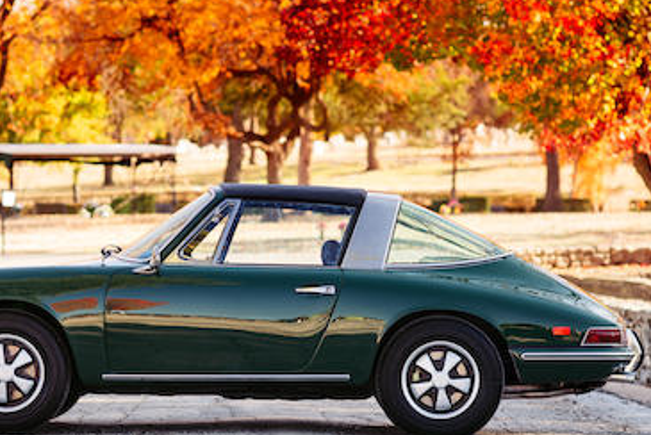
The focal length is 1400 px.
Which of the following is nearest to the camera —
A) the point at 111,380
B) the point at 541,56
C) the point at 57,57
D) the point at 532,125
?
the point at 111,380

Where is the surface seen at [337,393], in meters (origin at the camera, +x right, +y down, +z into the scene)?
(0.07, 1.04, 8.26)

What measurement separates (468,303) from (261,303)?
1208 mm

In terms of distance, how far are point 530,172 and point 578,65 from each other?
181ft

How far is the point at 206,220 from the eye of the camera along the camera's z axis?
8.33m

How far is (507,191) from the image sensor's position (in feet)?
225

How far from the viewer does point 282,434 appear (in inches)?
336

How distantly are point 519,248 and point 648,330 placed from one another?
19.9 m

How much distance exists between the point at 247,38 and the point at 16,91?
2503cm

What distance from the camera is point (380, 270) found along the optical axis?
27.4 ft

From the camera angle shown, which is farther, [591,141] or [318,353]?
[591,141]

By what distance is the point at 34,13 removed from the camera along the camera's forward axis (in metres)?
43.2

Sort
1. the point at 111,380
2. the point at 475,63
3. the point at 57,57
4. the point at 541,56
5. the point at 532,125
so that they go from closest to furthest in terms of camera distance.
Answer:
the point at 111,380
the point at 541,56
the point at 475,63
the point at 532,125
the point at 57,57

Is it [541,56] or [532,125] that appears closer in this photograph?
[541,56]

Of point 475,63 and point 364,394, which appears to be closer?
point 364,394

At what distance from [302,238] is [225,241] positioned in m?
0.47

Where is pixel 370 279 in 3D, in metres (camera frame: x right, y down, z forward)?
(0.26, 0.36, 8.29)

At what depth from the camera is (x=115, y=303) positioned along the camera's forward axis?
8.13 metres

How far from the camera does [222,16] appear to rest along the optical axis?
39959mm

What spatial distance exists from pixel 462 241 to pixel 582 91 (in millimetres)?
16815

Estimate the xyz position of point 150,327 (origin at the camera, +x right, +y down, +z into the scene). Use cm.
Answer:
(-102, 64, 814)

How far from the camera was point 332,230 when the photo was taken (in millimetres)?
8446

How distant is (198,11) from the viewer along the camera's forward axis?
40.2 metres
